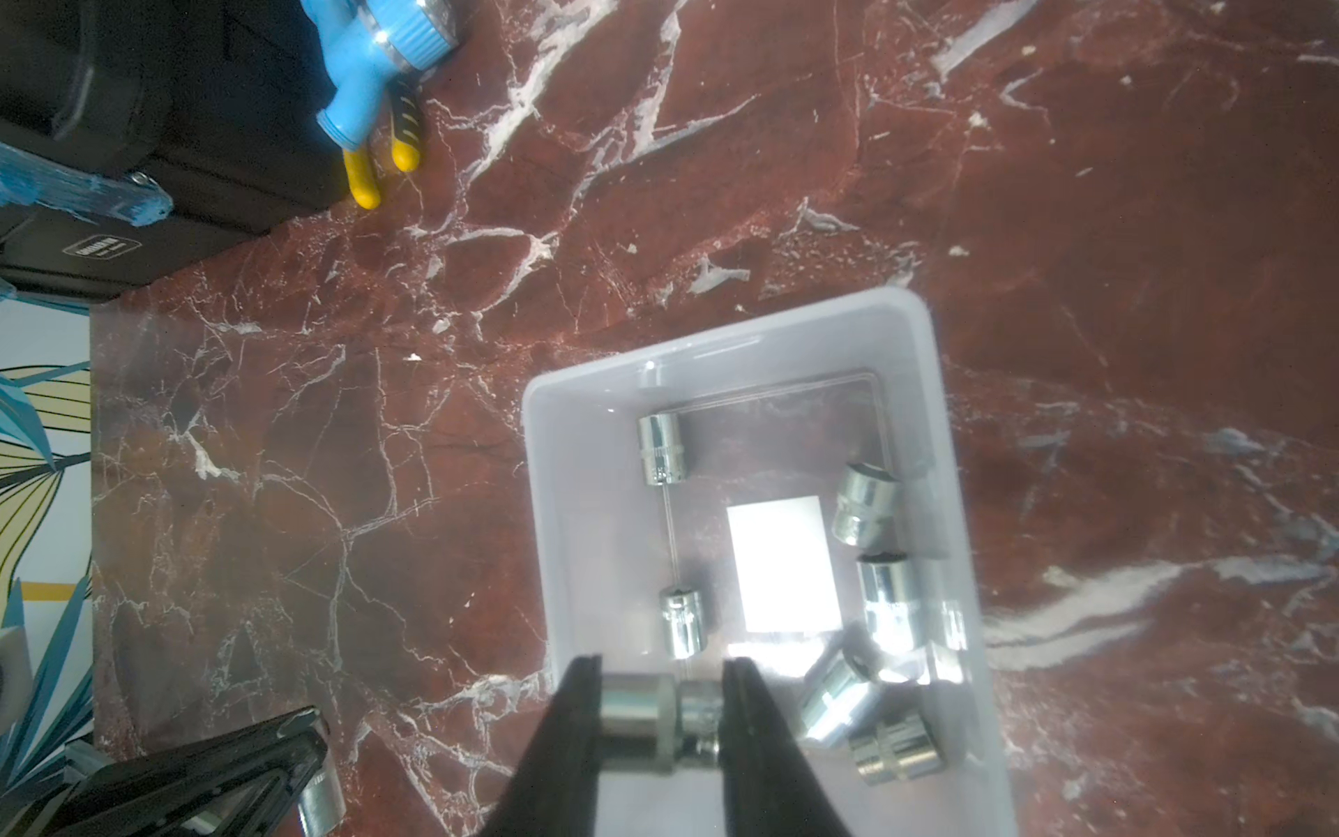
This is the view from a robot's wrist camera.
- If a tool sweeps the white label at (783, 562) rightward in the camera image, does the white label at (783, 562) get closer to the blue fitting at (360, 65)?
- No
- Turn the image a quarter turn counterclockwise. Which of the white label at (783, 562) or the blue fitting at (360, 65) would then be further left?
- The blue fitting
